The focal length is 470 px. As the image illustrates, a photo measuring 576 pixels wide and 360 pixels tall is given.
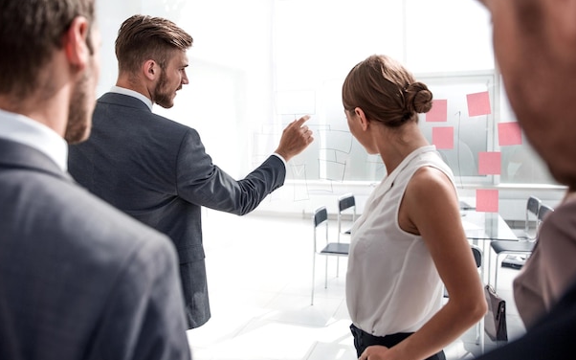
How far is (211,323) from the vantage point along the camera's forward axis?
11.8 ft

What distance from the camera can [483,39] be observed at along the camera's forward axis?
4137 millimetres

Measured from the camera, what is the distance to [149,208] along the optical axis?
1743 millimetres

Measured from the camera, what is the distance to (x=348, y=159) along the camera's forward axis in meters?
4.11

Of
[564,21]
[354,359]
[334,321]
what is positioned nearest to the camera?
[564,21]

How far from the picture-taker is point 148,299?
0.53 meters

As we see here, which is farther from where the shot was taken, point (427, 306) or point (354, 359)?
point (354, 359)

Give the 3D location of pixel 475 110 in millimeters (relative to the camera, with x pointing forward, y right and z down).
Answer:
(2737, 1082, -401)

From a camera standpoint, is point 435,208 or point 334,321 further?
point 334,321

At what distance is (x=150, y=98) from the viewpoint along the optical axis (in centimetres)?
182

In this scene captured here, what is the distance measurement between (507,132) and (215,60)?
8.94 feet

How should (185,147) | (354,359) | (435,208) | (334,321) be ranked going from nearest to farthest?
1. (435,208)
2. (185,147)
3. (354,359)
4. (334,321)

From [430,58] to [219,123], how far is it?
2.09m

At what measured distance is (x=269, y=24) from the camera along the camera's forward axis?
4355 millimetres

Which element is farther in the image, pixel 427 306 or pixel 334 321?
pixel 334 321

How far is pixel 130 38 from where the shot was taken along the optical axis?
1805 mm

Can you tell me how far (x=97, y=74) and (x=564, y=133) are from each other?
63 cm

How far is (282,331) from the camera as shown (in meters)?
3.41

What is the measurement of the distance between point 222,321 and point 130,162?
2.26 meters

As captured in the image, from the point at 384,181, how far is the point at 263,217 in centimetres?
380

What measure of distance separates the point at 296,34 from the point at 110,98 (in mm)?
2856

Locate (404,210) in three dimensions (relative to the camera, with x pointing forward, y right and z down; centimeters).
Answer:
(118, 29, 8)

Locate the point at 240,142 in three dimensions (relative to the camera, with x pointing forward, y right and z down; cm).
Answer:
(450, -45, -36)
